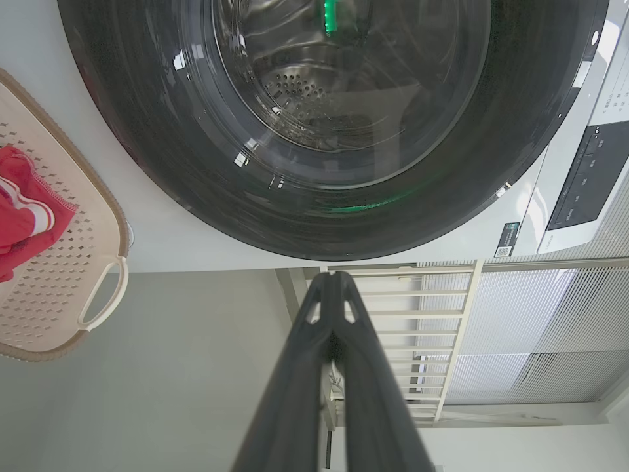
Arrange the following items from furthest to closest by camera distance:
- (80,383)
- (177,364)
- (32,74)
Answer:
1. (177,364)
2. (80,383)
3. (32,74)

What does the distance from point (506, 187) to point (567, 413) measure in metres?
2.758

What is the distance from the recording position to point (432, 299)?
64.34 inches

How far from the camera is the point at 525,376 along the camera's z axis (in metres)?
2.050

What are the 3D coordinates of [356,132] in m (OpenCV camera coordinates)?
(0.054, -0.132, 0.410)

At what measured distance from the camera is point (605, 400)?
2055mm

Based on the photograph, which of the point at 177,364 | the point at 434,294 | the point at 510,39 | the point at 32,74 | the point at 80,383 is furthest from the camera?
the point at 434,294

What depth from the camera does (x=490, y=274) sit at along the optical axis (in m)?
1.638

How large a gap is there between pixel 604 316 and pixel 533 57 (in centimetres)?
214.2

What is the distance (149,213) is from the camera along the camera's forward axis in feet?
1.513

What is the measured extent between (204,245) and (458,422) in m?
2.504

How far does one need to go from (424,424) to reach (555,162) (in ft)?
7.914

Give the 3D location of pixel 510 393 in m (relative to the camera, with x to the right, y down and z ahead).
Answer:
(1.425, 1.144, 2.167)

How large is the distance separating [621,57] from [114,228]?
0.634 meters

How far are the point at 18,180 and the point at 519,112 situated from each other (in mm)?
538

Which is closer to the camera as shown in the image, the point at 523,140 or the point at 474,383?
the point at 523,140

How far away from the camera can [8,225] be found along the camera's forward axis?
330 mm

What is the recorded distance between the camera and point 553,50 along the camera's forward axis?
27.0cm

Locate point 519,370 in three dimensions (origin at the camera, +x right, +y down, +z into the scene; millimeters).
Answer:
(1393, 916, 2028)

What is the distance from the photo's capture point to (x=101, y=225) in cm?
45.6

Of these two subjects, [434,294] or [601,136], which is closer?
[601,136]

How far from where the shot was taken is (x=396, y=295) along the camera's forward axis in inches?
64.34

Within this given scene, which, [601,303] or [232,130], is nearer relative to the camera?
[232,130]
